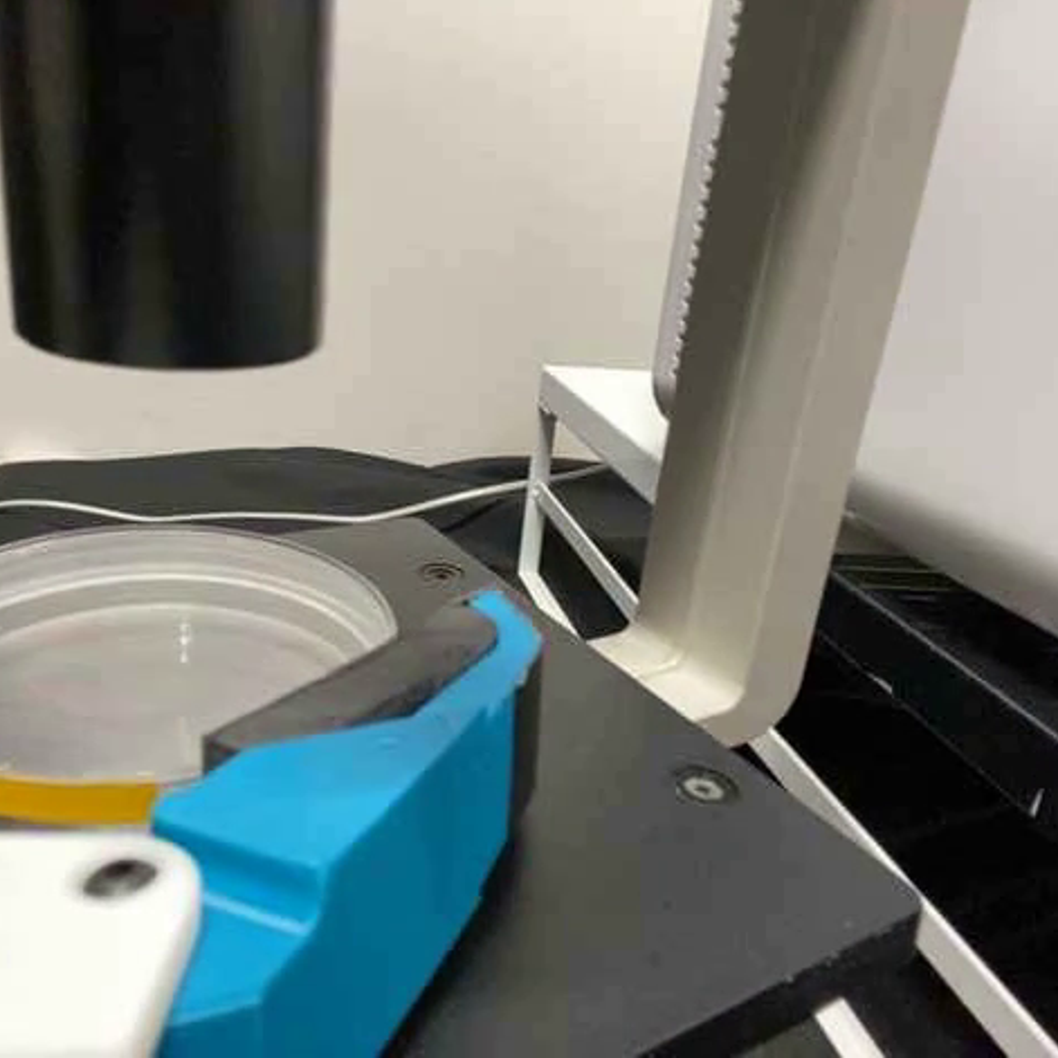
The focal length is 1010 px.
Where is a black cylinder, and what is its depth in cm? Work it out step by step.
Position in the image: (158, 102)
Edge pixels: (5, 174), (322, 174)
Apparent size = 322 - 5 = 317 px
True size: about 4.1 cm
Depth = focal length * true size / apparent size = 1010 * 4.1 / 317 = 13.1 cm
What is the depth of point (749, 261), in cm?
21.7
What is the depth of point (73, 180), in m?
0.127
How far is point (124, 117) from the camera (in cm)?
12.3
